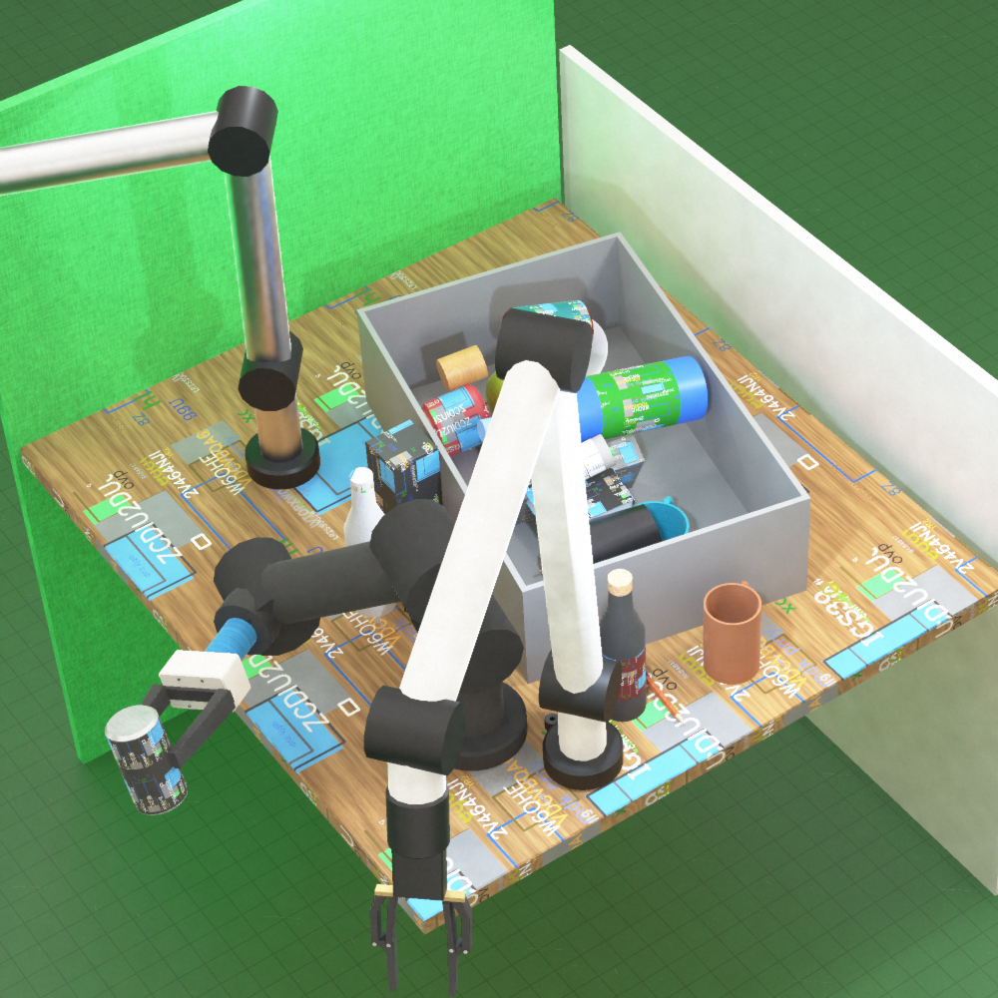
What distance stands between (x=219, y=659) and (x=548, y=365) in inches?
28.55

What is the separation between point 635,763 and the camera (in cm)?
358.2

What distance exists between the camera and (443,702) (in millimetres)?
2881

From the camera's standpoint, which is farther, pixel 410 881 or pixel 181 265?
pixel 181 265

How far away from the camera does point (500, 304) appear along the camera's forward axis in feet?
13.33

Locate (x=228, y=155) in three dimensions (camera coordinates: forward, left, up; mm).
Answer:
(3573, 338, 429)

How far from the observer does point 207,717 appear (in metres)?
3.42

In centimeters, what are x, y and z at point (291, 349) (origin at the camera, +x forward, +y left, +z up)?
(386.5, 28.0, 20.1)

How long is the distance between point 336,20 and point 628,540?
0.86 meters

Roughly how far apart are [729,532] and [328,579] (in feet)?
1.74

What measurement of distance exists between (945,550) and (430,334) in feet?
2.58

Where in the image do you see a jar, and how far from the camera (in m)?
(457, 418), 3.925 m

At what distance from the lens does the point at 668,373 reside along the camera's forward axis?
12.578ft

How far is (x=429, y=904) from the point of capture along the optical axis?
3.44 meters

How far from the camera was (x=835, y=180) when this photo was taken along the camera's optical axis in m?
5.50

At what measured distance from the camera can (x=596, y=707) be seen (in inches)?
135.84

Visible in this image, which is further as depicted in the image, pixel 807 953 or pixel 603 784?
pixel 807 953

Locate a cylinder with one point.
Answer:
[462,368]

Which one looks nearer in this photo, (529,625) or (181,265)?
(529,625)
